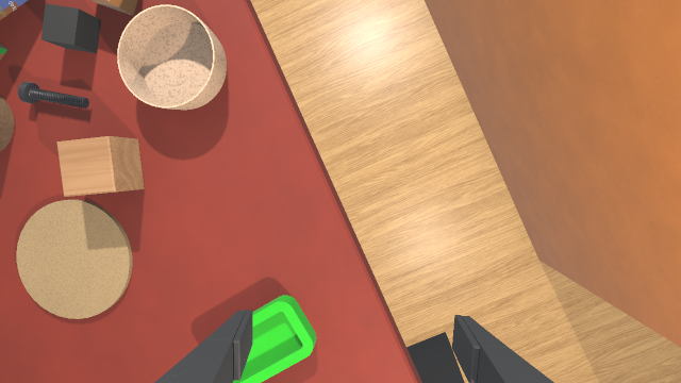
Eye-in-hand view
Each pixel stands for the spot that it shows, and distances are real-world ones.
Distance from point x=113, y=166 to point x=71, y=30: 0.099 metres
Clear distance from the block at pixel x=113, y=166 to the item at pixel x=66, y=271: 0.009 metres
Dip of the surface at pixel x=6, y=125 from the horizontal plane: 90 deg
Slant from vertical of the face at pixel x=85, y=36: 0 deg
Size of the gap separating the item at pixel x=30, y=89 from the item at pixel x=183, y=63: 0.042 metres
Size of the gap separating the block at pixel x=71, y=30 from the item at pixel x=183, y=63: 0.034 metres
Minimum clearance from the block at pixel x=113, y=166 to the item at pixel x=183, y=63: 0.030 metres
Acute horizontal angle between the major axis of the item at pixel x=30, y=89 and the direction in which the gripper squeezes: 9 deg
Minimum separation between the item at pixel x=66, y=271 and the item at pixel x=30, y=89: 0.069 metres
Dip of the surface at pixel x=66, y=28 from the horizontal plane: 0 deg
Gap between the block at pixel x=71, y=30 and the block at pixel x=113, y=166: 0.066 metres
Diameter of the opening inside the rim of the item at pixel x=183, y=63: 0.065 metres
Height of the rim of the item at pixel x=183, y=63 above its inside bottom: 0.026 metres
